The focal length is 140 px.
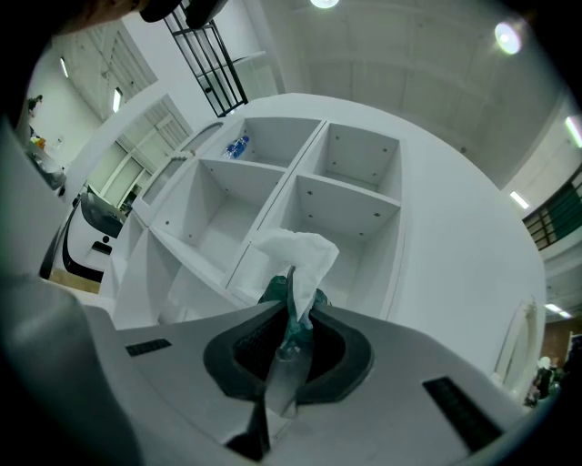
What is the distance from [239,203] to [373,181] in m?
0.627

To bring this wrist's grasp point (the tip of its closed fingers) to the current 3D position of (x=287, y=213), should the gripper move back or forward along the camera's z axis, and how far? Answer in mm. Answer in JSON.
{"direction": "forward", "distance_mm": 258}

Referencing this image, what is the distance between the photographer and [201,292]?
0.484m

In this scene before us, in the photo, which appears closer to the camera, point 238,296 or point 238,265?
point 238,296

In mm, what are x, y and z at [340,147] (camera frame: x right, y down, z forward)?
(195, -338, 485)

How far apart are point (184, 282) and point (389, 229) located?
31.06 inches

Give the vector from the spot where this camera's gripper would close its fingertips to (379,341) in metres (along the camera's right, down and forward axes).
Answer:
(0.046, -0.004, -0.061)

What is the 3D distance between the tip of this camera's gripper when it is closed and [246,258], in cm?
17.4

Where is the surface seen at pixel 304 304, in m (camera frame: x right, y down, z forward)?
(0.009, 0.051, 0.090)

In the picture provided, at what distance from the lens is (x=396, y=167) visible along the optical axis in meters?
0.338

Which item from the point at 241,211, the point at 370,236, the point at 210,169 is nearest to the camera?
the point at 370,236

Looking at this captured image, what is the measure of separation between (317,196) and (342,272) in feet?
0.895

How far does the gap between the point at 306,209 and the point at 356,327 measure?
0.411 meters

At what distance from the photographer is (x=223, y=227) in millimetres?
582

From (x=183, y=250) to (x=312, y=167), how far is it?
463 millimetres

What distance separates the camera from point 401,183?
277 millimetres

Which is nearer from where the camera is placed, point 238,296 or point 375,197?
point 238,296

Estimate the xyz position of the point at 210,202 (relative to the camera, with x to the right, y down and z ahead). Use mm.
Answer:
(-374, -137, 572)

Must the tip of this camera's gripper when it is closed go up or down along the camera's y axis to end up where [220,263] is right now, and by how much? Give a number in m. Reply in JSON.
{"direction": "down", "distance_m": 0.075}

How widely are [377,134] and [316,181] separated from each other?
32.8 centimetres

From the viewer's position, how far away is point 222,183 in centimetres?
55.5

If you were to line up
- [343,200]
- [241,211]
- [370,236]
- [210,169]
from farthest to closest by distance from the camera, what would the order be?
[241,211]
[210,169]
[370,236]
[343,200]

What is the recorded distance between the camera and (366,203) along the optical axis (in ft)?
0.988

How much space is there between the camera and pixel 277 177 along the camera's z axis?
37.0 cm

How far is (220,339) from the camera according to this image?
49mm

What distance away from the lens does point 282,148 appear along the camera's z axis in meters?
0.617

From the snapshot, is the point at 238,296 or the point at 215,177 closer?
the point at 238,296
